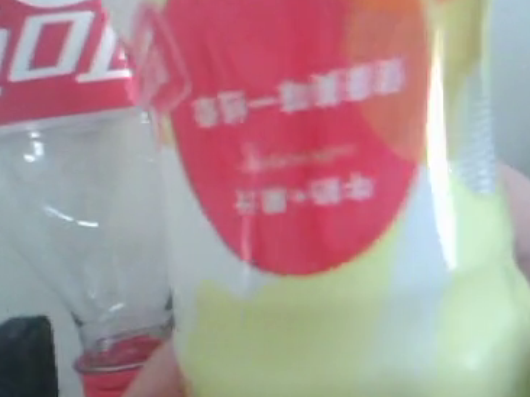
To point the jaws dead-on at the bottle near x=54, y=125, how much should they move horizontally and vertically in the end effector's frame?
6.1 cm to the left; 2.6 cm up
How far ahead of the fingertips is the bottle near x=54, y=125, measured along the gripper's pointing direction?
6.0 cm
